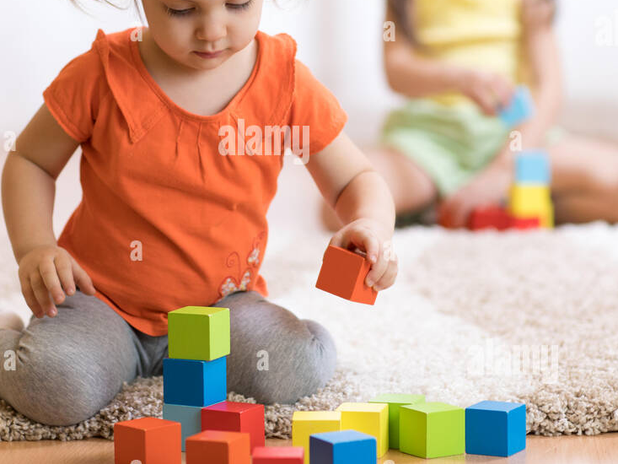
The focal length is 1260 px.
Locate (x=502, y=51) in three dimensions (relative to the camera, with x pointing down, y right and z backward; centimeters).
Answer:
(-30, 32, -209)

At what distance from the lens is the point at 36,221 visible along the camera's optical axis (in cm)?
112

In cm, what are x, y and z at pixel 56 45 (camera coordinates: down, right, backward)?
(-43, -58, -286)

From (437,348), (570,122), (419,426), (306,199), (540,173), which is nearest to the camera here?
(419,426)

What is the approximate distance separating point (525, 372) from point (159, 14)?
46 centimetres

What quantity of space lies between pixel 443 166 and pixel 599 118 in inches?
41.0

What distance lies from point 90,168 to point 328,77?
1892 mm

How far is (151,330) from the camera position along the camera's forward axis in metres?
1.15

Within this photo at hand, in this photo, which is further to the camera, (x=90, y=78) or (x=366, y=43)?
(x=366, y=43)

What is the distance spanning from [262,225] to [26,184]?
0.74 feet

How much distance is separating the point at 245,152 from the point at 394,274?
19cm

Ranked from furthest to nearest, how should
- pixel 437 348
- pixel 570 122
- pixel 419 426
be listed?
pixel 570 122
pixel 437 348
pixel 419 426

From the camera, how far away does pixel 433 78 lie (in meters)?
1.99

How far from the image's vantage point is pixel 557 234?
181 centimetres

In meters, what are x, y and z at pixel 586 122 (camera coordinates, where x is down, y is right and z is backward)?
(-0.25, 0.64, -2.94)

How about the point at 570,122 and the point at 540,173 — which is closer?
the point at 540,173

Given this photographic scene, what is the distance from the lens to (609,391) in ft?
3.59

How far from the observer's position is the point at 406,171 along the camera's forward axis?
199cm

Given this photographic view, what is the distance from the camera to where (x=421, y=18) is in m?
2.08

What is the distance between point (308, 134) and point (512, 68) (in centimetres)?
103

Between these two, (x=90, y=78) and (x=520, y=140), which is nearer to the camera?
(x=90, y=78)

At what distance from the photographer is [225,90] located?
1143 mm

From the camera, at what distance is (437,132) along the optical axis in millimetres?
2033
